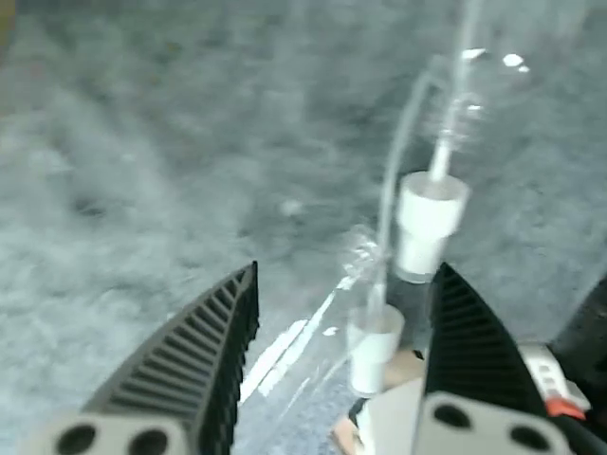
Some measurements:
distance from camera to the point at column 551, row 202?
approximately 17.5 cm

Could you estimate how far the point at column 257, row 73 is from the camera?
approximately 16.0 cm

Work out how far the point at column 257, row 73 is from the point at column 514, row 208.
approximately 11.6 cm

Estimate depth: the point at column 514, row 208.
approximately 17.6 cm

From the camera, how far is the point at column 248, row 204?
approximately 17.6 cm

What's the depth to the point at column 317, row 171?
approximately 17.1 cm

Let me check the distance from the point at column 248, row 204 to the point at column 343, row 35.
approximately 7.3 cm

